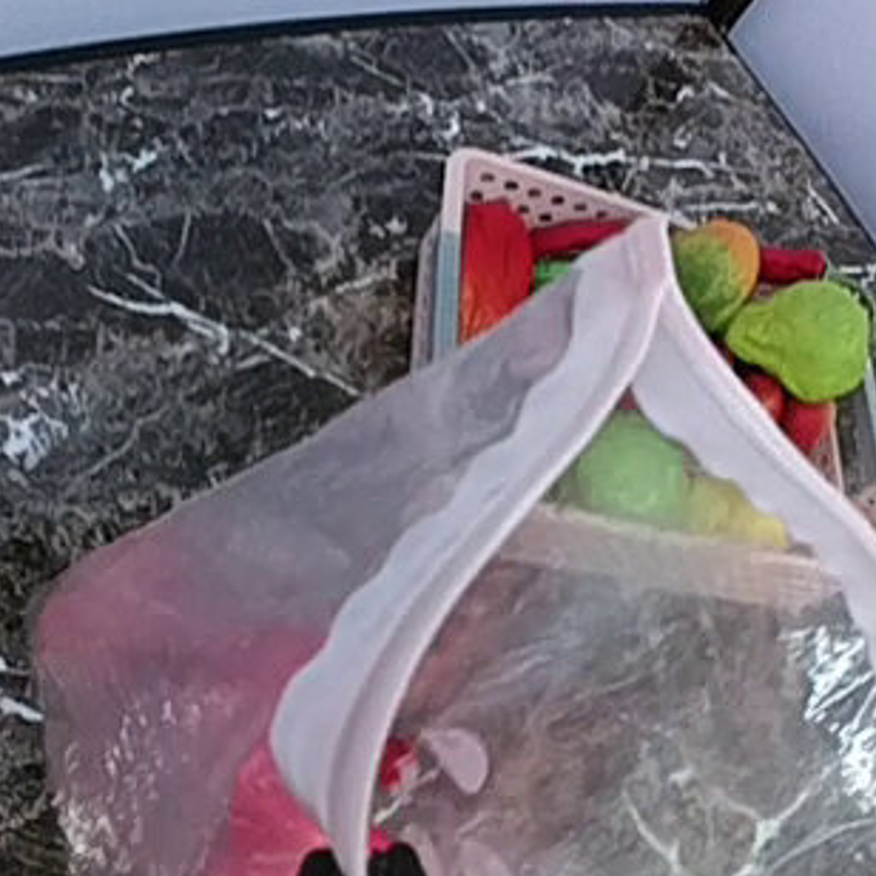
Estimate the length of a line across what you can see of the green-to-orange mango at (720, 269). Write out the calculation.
Actual span ≈ 4.8 cm
Opposite edges: (705, 226), (736, 312)
Span in pixels = sqrt((736 - 705)^2 + (312 - 226)^2) = 91 px
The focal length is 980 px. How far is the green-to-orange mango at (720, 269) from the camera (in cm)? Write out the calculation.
Distance = focal length * actual span / span in pixels = 980 * 4.8 / 91 = 51.7 cm
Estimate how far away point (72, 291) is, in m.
0.506
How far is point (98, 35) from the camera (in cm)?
61.9
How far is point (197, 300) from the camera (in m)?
0.527
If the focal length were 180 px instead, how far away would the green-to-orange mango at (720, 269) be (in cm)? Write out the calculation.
Distance = focal length * actual span / span in pixels = 180 * 4.8 / 91 = 9.5 cm
